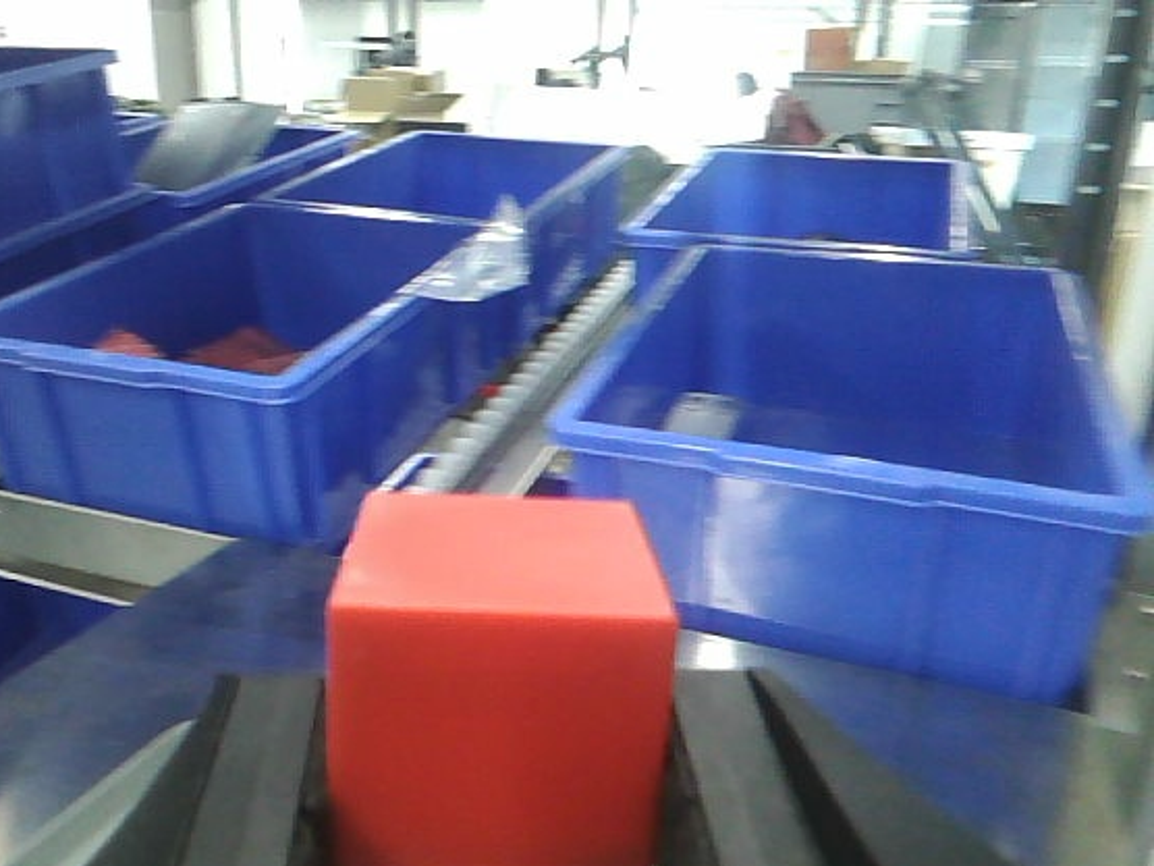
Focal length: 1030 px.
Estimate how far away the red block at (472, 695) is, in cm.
10.2
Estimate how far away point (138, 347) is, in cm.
100.3
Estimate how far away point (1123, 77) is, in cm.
107.3
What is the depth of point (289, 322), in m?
1.239
